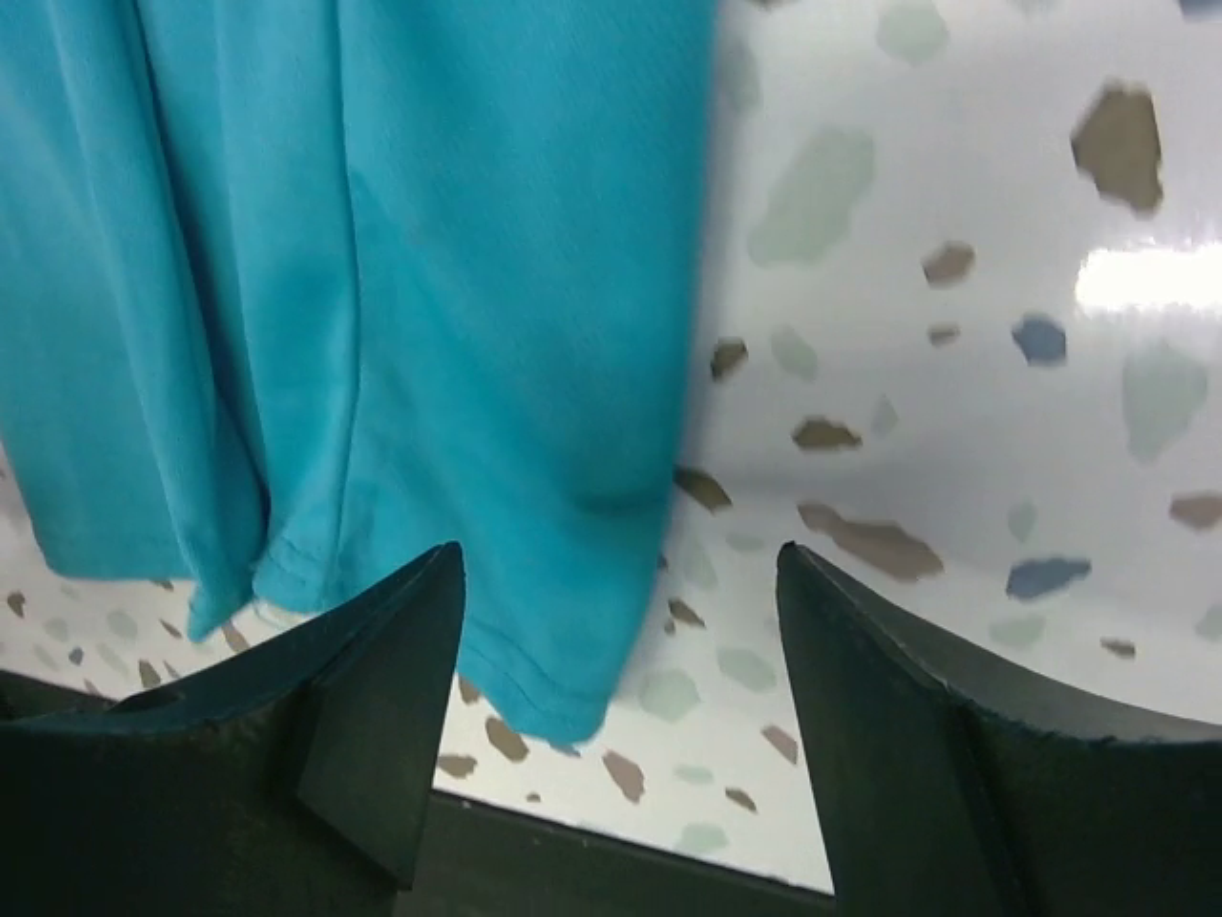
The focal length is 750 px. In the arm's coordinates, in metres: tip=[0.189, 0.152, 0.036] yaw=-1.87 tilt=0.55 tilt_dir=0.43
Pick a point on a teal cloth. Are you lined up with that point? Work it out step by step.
Teal cloth: at (350, 262)
Spot straight below the gripper: (659, 507)
Error right in the picture ≈ -0.070 m
Error up in the picture ≈ 0.050 m
Picture right, in the arm's axes = (cos(yaw), sin(yaw)) = (cos(-1.87), sin(-1.87)) = (-0.295, -0.956)
Picture up, in the arm's axes = (-sin(yaw), cos(yaw)) = (0.956, -0.295)
Move = error right · picture right + error up · picture up = -0.070 · (-0.295, -0.956) + 0.050 · (0.956, -0.295) = (0.068, 0.052) m
Target = tip + move = (0.189, 0.152) + (0.068, 0.052) = (0.257, 0.204) m
Distance to move = √(0.068² + 0.052²) = 0.086 m
Lined up (within 0.02 m)? 0.086 ≥ 0.02, so no
